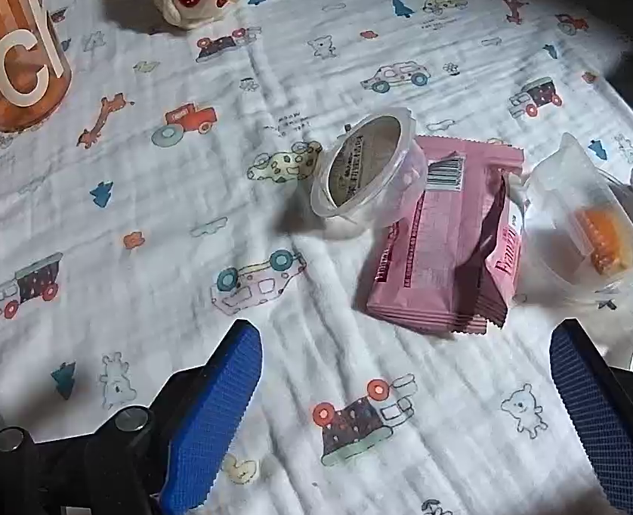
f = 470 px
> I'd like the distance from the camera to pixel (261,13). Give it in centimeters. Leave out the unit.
35.1
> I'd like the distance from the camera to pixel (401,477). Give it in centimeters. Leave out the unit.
19.4
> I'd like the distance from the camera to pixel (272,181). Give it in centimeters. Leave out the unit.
27.0
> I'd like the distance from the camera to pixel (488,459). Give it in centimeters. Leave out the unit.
19.6
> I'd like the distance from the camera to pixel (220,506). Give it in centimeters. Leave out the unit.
18.7
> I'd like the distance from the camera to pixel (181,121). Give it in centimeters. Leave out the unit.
29.2
